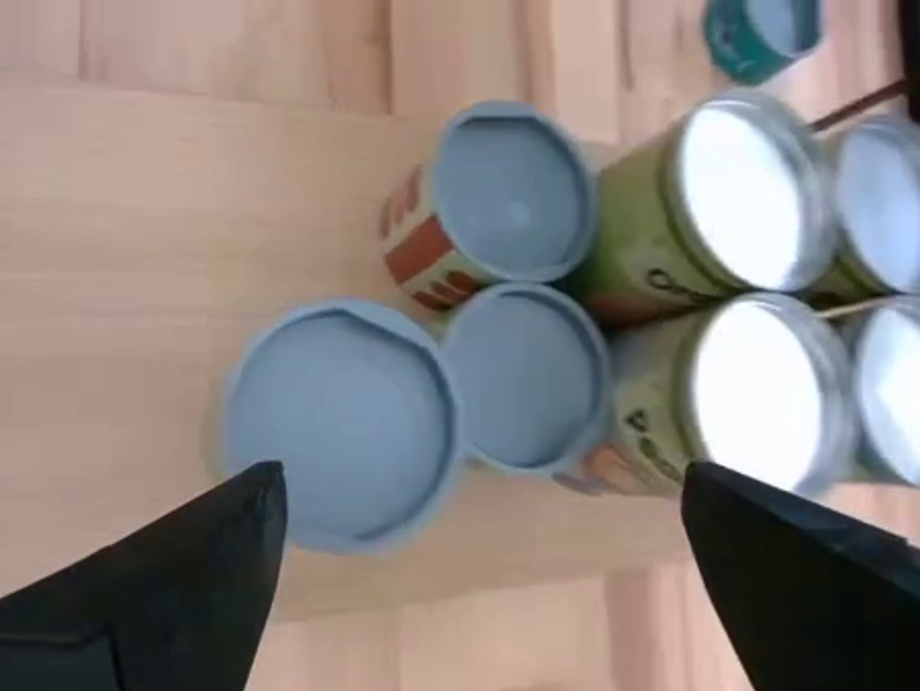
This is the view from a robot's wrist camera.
the shelf board located at [31, 307] lateral offset from jaws: Left 144 mm
tool tip to the shelf board located at [31, 307] along axis: 117 mm
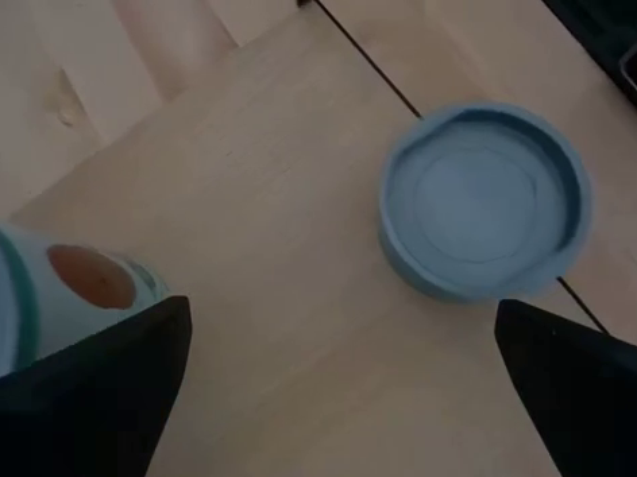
the printed label located at [92, 276] lateral offset from jaws: Left 74 mm
tool tip to the printed label located at [92, 276] along axis: 18 mm
